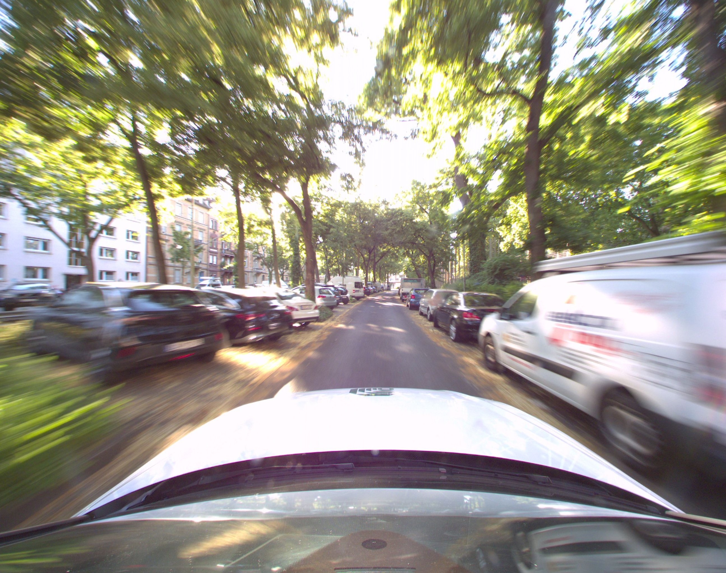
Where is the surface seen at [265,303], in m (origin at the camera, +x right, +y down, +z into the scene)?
(-2.57, 0.46, 6.83)

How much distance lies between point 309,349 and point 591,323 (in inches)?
219

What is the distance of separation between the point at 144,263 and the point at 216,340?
1737 inches

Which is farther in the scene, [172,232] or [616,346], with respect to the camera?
[172,232]

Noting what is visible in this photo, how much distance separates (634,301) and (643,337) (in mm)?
335

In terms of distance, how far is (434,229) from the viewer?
1267 inches

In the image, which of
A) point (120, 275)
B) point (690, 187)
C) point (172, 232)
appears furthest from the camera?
point (172, 232)

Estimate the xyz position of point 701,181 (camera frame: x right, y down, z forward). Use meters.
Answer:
(6.04, -1.85, 4.92)

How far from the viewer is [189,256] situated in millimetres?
27774

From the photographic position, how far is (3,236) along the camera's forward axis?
24319 mm

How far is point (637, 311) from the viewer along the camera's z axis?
237 cm

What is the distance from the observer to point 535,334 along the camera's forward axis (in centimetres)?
367

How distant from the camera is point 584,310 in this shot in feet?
9.63

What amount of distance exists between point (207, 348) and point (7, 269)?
117 feet

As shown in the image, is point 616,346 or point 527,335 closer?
point 616,346

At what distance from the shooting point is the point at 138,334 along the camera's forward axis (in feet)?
13.3

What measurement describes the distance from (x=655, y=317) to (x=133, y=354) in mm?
6169

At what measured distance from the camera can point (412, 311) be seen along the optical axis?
1718cm

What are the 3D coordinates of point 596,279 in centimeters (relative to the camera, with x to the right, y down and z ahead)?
(245, -5, 291)

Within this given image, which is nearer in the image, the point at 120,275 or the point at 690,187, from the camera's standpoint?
the point at 690,187

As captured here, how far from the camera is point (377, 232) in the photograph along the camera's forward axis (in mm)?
31947

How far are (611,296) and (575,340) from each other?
0.59 m

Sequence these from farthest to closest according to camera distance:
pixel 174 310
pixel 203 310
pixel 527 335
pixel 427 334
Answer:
pixel 427 334 > pixel 203 310 > pixel 174 310 > pixel 527 335
